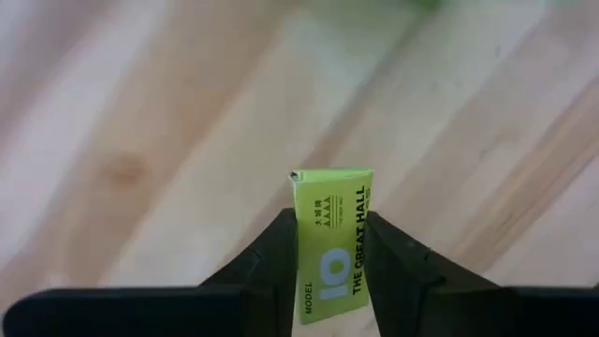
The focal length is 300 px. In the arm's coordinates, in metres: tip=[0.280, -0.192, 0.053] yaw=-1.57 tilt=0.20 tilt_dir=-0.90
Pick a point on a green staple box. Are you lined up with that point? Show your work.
Green staple box: at (332, 248)
Spot straight below the gripper: (330, 224)
Offset right in the image ≈ -0.002 m
Offset up in the image ≈ -0.003 m
Image right, in the arm's axes = (cos(yaw), sin(yaw)) = (cos(-1.57), sin(-1.57)) = (0.001, -1.000)
Image up, in the arm's axes = (-sin(yaw), cos(yaw)) = (1.000, 0.001)
Move = offset right × image right + offset up × image up = -0.002 × (0.001, -1.000) + (-0.003) × (1.000, 0.001) = (-0.003, 0.002) m
Target = tip + move = (0.280, -0.192) + (-0.003, 0.002) = (0.277, -0.190) m
Length of the move = √((-0.003)² + 0.002²) = 0.004 m
Lined up (within 0.02 m)? 0.004 < 0.02, so yes
